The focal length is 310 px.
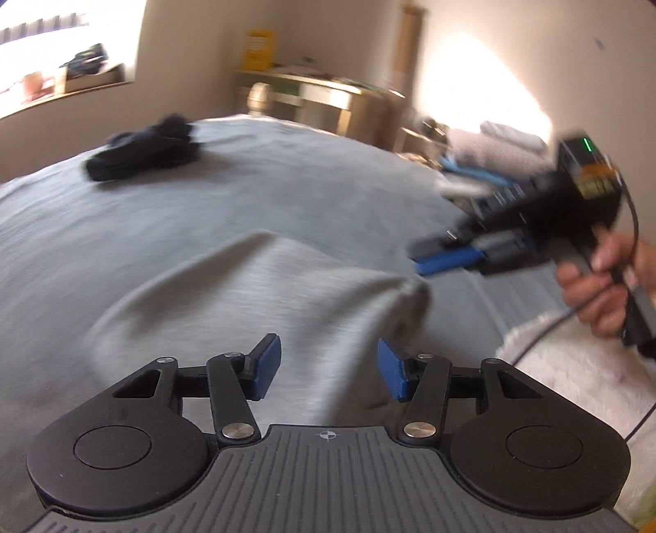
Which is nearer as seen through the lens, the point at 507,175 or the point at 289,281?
the point at 289,281

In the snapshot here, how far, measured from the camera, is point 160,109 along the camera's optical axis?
4.261ft

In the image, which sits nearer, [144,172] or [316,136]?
[144,172]

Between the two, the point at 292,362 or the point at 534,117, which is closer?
the point at 292,362

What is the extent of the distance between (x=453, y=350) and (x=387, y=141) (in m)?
1.679

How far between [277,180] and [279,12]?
6.041 ft

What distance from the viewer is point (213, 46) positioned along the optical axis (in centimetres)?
133.7

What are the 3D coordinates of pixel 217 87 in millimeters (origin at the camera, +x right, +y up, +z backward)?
(-691, 1106, -1526)

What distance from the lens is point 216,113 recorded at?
1.612 metres

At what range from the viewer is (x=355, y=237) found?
18.75 inches

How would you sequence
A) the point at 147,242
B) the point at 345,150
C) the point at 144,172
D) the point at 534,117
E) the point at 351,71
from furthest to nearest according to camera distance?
1. the point at 351,71
2. the point at 534,117
3. the point at 345,150
4. the point at 144,172
5. the point at 147,242

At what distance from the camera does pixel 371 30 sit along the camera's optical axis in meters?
1.501

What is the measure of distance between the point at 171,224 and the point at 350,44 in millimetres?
1869

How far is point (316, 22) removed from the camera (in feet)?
5.213

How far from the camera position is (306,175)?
0.650 meters

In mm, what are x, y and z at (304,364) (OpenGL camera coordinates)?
(-19, -67, -210)

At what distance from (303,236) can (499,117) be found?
1.716 meters

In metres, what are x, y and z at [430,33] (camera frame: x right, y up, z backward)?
(0.601, 1.437, -1.379)

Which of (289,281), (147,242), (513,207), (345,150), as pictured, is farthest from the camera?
(345,150)

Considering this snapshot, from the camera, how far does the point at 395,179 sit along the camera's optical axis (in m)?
0.764

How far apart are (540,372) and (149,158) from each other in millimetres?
723

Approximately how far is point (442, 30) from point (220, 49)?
52.73 inches

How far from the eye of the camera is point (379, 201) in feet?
2.017
